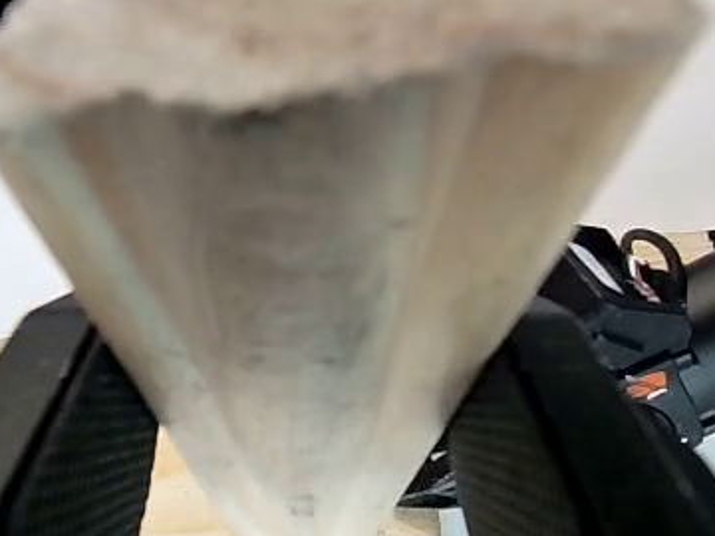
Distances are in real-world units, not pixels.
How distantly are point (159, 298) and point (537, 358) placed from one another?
0.134 feet

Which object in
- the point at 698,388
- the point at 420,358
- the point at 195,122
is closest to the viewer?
the point at 195,122

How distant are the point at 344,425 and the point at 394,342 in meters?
0.018

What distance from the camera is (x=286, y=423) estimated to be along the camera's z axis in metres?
0.075

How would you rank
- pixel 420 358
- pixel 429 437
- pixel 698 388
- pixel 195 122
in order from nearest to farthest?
pixel 195 122 < pixel 420 358 < pixel 429 437 < pixel 698 388

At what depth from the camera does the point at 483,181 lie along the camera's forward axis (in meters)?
0.053

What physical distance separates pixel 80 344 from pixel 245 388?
0.063ft

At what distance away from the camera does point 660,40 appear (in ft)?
0.156

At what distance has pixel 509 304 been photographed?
0.214ft

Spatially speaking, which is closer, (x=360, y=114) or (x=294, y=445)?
(x=360, y=114)

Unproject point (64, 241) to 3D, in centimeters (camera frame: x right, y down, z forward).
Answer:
(-2.8, -0.3, 5.5)

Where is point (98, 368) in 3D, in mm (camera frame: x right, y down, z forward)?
(-29, 11, 64)

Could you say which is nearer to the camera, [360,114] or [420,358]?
[360,114]

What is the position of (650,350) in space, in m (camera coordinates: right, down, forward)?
(0.090, 0.025, 0.198)

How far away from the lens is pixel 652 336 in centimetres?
19.5

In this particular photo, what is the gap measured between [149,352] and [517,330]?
0.042m

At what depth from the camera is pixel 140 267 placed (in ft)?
0.183

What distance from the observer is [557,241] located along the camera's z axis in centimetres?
6.1

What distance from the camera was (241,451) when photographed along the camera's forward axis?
83mm

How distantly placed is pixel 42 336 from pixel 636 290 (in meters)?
0.187

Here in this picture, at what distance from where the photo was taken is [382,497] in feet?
0.343

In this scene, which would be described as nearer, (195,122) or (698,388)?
(195,122)

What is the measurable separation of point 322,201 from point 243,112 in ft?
0.035
